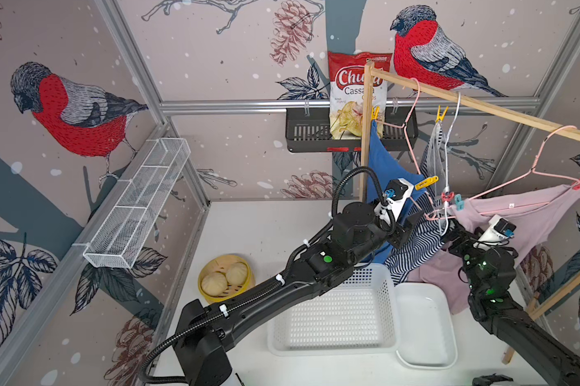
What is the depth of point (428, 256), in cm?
83.4
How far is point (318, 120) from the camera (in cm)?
93.9
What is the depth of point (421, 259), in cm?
85.9
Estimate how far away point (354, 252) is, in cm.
55.6
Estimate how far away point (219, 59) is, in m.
0.869
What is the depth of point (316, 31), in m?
0.826
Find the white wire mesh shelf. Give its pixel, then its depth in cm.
(116, 243), 70.8 cm
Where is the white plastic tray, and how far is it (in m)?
(423, 334), 0.879 m
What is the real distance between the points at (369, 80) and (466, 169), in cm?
71.6
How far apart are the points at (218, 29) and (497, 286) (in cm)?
95.0
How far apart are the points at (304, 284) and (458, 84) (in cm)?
82.2
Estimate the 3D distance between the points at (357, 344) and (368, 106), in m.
0.653
